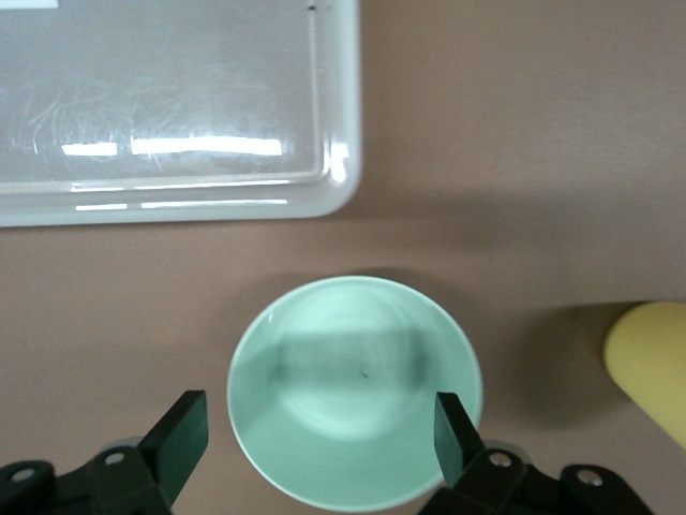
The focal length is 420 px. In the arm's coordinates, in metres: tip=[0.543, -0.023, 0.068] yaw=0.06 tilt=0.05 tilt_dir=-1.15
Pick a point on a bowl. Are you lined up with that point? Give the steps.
Bowl: pixel (339, 369)
Spot straight below the gripper: (326, 355)
Offset right in the image: about 0.007 m
Offset up in the image: about -0.009 m
Image right, in the arm's axes = (cos(yaw), sin(yaw)) = (cos(0.06), sin(0.06)) = (0.998, 0.060)
Image up, in the arm's axes = (-sin(yaw), cos(yaw)) = (-0.060, 0.998)
Move = offset right * image right + offset up * image up = 0.007 * (0.998, 0.060) + (-0.009) * (-0.060, 0.998) = (0.008, -0.009) m
Goal = tip + move = (0.543, -0.023) + (0.008, -0.009) = (0.551, -0.032) m
Length of the move = sqrt(0.008^2 + (-0.009)^2) = 0.012 m
Lined up (within 0.02 m)? 0.012 < 0.02, so yes
